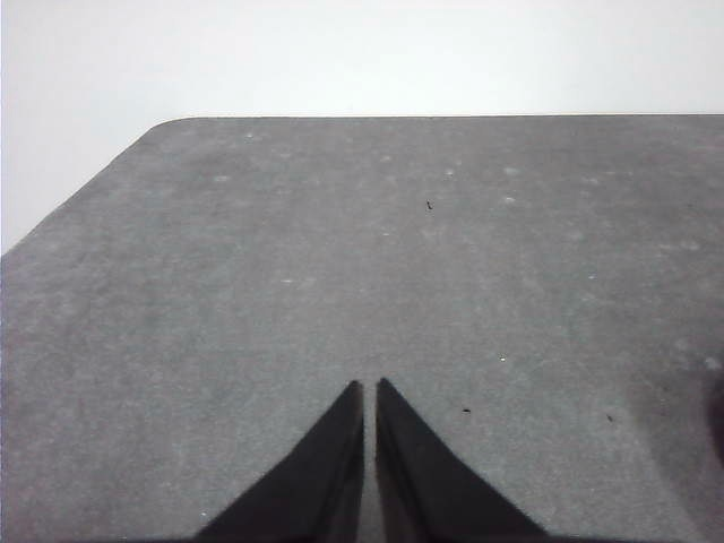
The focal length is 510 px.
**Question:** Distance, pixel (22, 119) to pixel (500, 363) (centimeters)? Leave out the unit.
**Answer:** 73

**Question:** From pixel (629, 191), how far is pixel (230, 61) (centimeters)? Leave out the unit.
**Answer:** 51

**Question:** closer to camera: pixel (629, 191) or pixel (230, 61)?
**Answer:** pixel (629, 191)

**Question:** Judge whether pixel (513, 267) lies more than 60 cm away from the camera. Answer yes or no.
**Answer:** no

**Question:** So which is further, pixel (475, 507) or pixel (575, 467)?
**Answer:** pixel (575, 467)

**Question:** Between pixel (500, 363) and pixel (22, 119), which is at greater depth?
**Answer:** pixel (22, 119)

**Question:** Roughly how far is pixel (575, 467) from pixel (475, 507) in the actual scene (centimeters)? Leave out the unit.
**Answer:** 20

